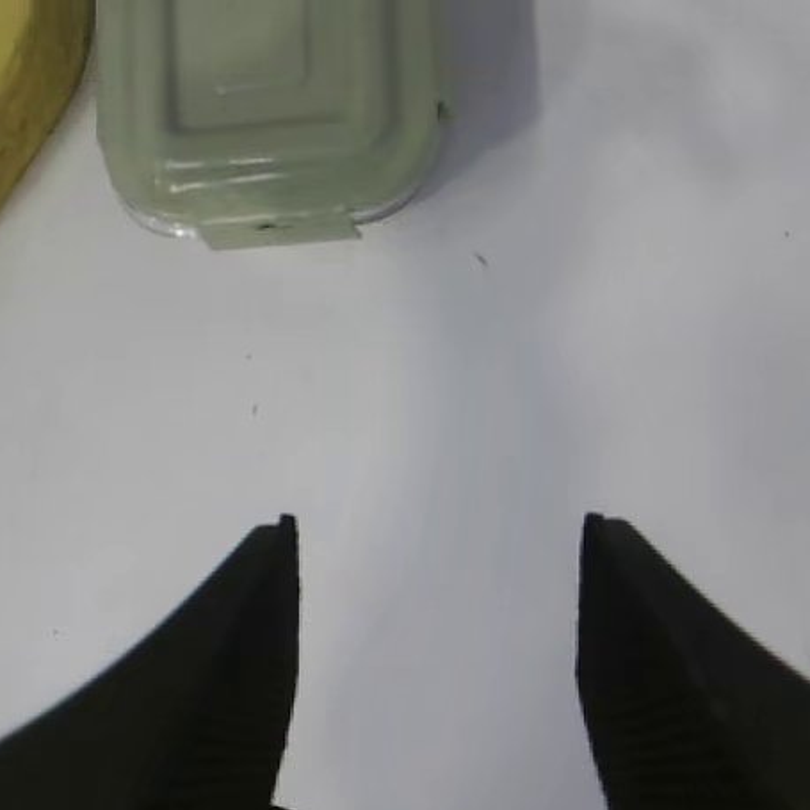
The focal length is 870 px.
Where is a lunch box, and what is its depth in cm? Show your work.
Location: (271, 107)
Edge pixels: (97, 124), (444, 124)
Size in the image = 444 - 97 = 347 px
Real size ~ 10.3 cm
Depth = focal length * real size / size in the image = 870 * 10.3 / 347 = 25.8 cm
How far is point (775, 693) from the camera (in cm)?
7.7
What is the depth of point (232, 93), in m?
0.254
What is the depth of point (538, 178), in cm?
30.3
